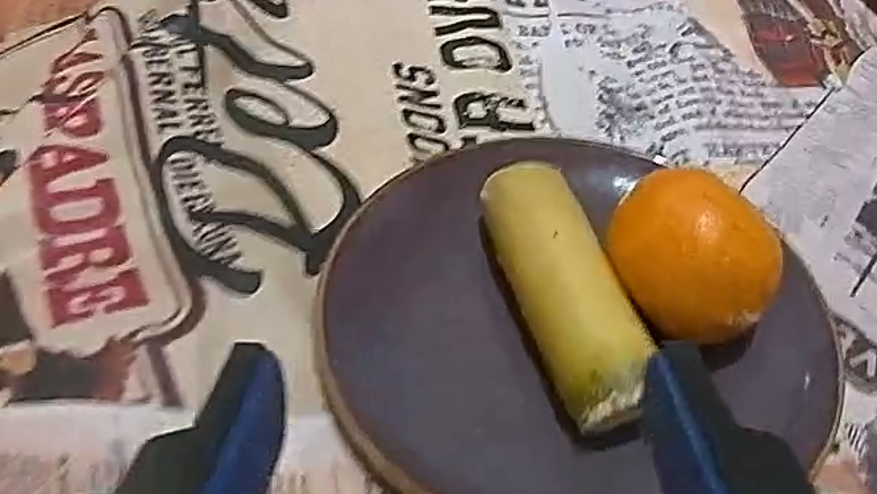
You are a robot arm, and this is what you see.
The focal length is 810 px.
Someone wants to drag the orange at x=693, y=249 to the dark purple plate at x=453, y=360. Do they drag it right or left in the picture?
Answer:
Left
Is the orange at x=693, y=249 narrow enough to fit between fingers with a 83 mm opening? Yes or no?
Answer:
Yes
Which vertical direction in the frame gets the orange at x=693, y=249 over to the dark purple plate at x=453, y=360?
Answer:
Down
